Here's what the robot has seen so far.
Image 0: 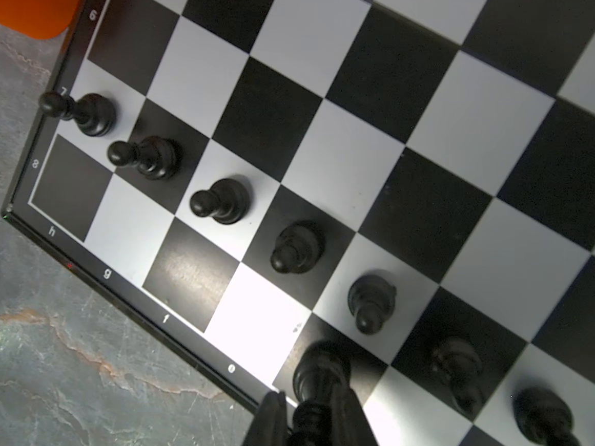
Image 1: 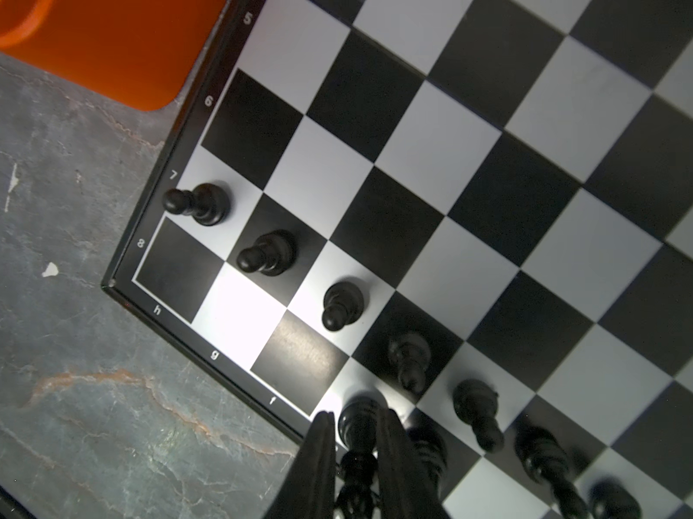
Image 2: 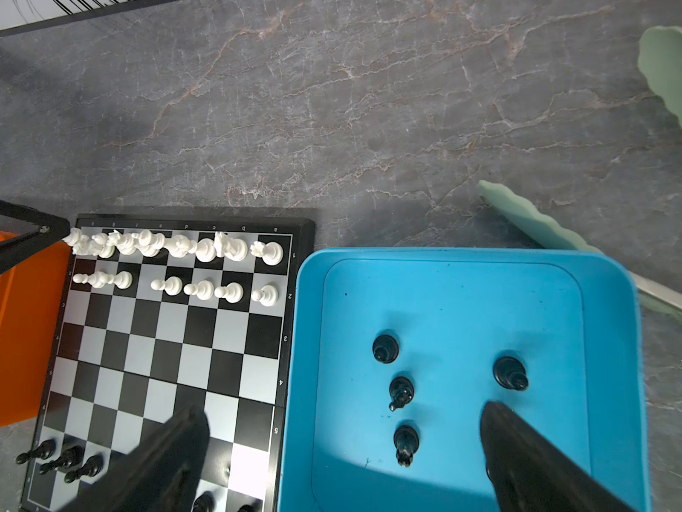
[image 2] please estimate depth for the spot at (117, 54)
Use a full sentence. Looking through the camera, the spot at (117, 54) is about 14.3 in away.
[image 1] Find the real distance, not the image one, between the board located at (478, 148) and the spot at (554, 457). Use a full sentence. A string stretched from the board located at (478, 148) to the spot at (554, 457) would measure 4.1 in.
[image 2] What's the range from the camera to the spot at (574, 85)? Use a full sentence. The spot at (574, 85) lies at roughly 8.2 in from the camera.
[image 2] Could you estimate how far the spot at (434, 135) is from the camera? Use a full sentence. From the lens, the spot at (434, 135) is about 9.2 in away.
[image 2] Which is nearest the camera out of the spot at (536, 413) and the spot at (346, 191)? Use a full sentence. Weighing the spot at (536, 413) against the spot at (346, 191) for camera distance, the nearer is the spot at (536, 413).
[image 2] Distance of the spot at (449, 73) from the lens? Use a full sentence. The spot at (449, 73) has a depth from the camera of 9.3 in.
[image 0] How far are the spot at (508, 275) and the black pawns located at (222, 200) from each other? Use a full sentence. The spot at (508, 275) and the black pawns located at (222, 200) are 3.8 in apart.
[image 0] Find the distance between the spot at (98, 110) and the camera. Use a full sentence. The photo places the spot at (98, 110) at a depth of 5.2 in.
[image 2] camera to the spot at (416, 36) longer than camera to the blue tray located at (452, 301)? Yes.
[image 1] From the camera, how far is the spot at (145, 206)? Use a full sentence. The camera sees the spot at (145, 206) at a depth of 4.9 in.
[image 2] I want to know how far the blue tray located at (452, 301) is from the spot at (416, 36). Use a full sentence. The estimated distance from the spot at (416, 36) to the blue tray located at (452, 301) is 8.5 in.
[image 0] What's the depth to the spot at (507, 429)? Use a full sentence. The camera sees the spot at (507, 429) at a depth of 4.4 in.
